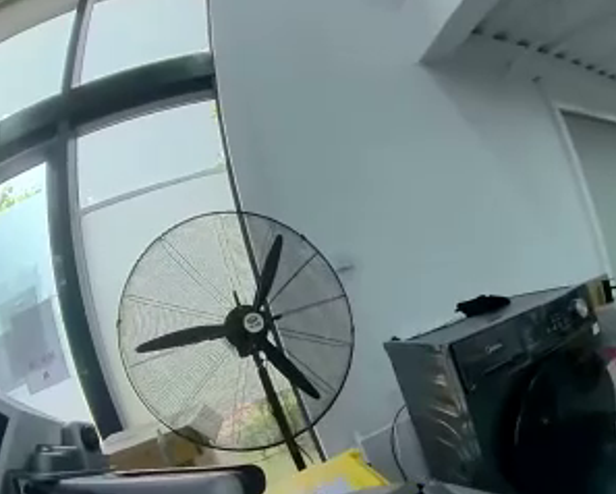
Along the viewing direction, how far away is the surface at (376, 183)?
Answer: About 161.6 cm.
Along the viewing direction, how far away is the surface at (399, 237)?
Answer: About 155.0 cm.
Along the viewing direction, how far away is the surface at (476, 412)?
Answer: About 59.1 cm.
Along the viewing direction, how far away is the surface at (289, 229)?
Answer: About 122.6 cm.
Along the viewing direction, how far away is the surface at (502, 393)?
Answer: About 60.4 cm.
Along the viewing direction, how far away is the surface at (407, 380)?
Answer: About 96.3 cm.
